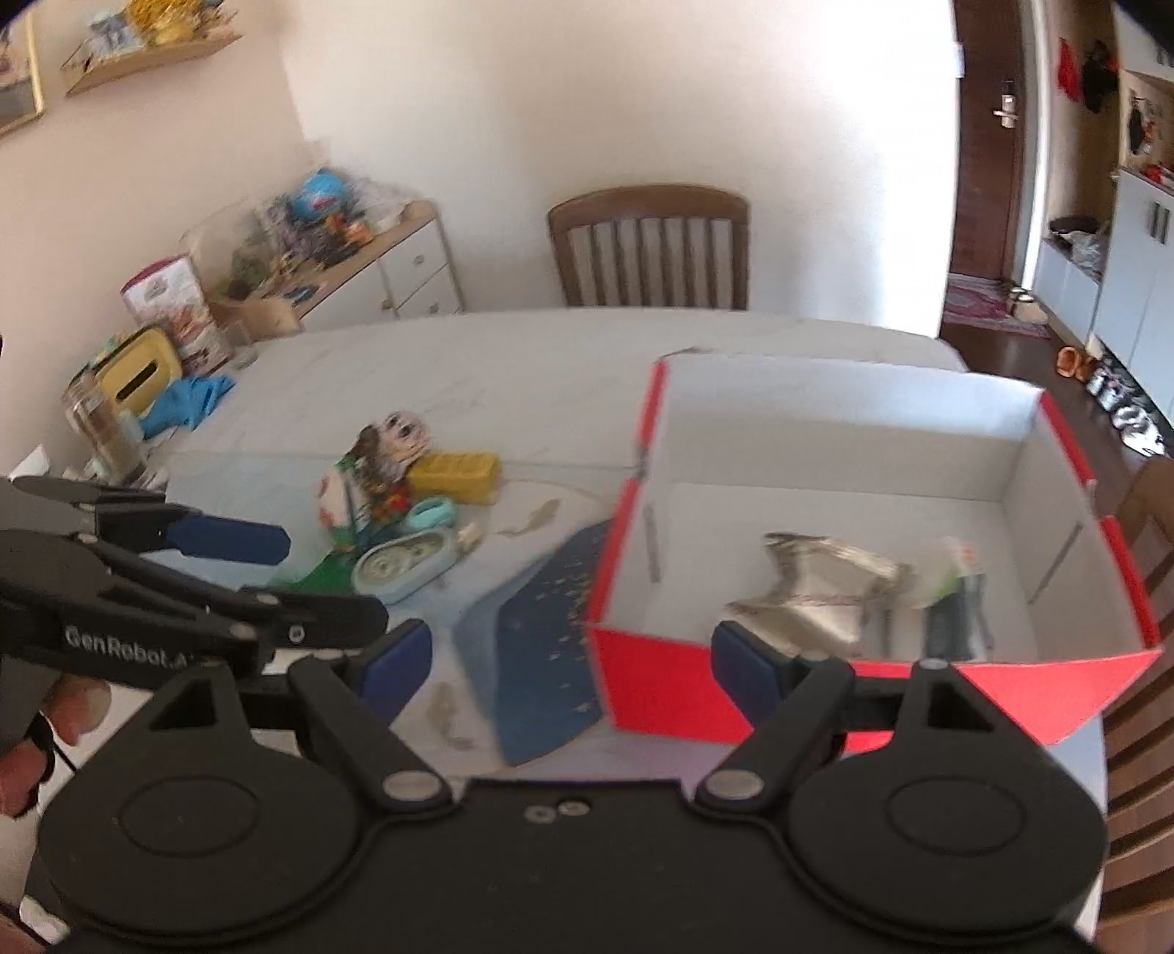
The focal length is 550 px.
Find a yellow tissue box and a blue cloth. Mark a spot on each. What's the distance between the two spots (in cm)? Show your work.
Yellow tissue box: at (467, 478), depth: about 42.3 cm
Blue cloth: at (189, 398), depth: about 67.5 cm
Offset across the image: about 52.7 cm
Depth offset = 67.5 - 42.3 = 25.2 cm
Total distance = sqrt(offset across the image^2 + depth offset^2) = sqrt(52.7^2 + 25.2^2) = 58.4 cm
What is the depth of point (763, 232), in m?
1.135
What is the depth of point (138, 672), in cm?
9.6
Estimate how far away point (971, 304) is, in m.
2.072
